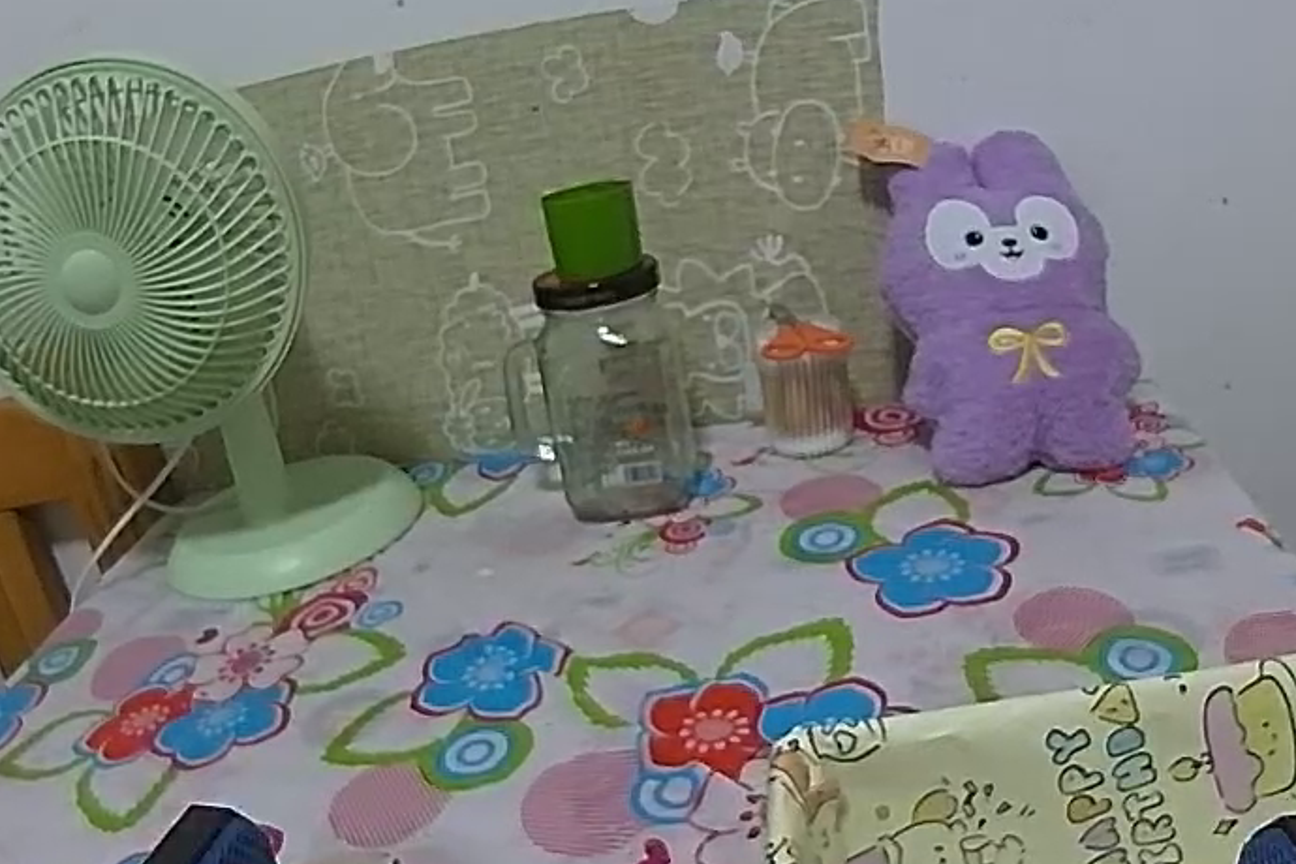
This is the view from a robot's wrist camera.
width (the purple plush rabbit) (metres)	0.119
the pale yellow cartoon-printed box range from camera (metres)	0.294
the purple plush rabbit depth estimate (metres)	0.643
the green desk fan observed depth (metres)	0.507
